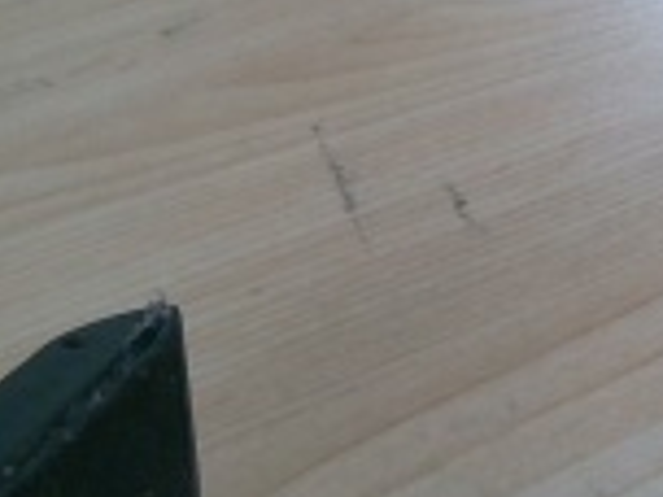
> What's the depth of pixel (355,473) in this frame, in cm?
Pixel (355,473) sits about 16.4 centimetres away.
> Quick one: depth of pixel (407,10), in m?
It's about 0.245 metres away.
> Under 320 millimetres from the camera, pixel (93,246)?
yes
